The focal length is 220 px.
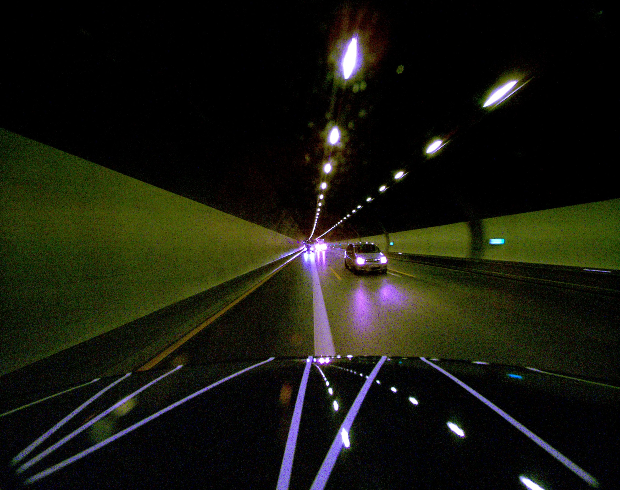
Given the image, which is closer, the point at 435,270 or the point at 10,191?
the point at 10,191

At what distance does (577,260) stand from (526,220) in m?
3.37

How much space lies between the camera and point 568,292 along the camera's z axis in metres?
6.34

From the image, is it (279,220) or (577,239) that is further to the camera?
(279,220)

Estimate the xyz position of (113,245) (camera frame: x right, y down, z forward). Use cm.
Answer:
(-396, -4, 437)

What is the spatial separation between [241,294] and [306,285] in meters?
2.71

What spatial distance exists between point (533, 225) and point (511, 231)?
155 centimetres

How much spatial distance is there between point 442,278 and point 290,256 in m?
23.0

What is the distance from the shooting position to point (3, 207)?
2789 millimetres

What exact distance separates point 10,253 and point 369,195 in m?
28.1

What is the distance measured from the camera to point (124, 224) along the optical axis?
460 cm

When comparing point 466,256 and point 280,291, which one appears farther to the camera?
point 466,256

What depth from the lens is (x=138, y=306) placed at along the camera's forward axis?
15.3 feet

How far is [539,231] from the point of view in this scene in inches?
484

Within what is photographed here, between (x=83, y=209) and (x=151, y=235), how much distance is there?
1642 mm

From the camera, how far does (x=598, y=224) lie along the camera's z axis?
9.75 metres

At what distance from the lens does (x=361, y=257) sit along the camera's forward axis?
487 inches

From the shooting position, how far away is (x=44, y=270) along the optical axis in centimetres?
321

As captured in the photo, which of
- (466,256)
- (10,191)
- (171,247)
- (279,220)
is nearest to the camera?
(10,191)

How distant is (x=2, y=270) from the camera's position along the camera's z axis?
2784mm

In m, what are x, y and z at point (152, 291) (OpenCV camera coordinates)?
(-3.78, 1.03, 5.17)

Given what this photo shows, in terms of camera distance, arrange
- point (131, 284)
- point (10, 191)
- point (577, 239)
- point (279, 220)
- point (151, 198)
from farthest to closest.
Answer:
point (279, 220) > point (577, 239) > point (151, 198) > point (131, 284) > point (10, 191)

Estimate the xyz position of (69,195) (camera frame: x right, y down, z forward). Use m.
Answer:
(-3.92, -0.84, 3.53)
